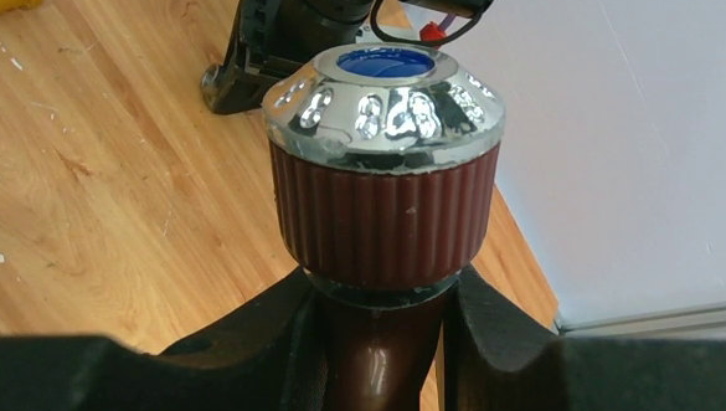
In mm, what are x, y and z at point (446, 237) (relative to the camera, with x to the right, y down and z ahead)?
(13, 5, 82)

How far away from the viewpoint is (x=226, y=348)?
0.07 metres

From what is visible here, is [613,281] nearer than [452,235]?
No

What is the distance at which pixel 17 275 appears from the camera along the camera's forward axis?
1.087 ft

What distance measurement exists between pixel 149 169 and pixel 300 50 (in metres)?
0.14

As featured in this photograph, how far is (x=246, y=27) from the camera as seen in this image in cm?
38.3

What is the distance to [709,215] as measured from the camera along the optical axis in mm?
668

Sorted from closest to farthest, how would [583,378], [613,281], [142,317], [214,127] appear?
[583,378] → [142,317] → [214,127] → [613,281]

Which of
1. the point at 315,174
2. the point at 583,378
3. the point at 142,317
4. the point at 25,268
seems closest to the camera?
the point at 583,378

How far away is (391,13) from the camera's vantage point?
70.5cm

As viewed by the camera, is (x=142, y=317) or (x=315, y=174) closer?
(x=315, y=174)

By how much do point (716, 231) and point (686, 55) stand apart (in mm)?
246

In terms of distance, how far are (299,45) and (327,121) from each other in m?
0.32

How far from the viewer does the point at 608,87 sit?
65.7 centimetres

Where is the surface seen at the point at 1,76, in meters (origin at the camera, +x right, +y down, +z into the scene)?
(-0.226, -0.082, 0.351)

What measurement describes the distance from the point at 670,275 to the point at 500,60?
1.297 ft

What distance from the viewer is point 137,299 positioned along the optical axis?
0.38 m

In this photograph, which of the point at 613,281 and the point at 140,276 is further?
the point at 613,281

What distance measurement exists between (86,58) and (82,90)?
0.03 metres

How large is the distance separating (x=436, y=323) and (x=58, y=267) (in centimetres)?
31.8

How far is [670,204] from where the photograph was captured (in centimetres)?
68.7

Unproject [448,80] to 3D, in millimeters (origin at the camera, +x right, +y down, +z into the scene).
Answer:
(13, -19, 79)

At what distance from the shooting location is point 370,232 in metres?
0.08
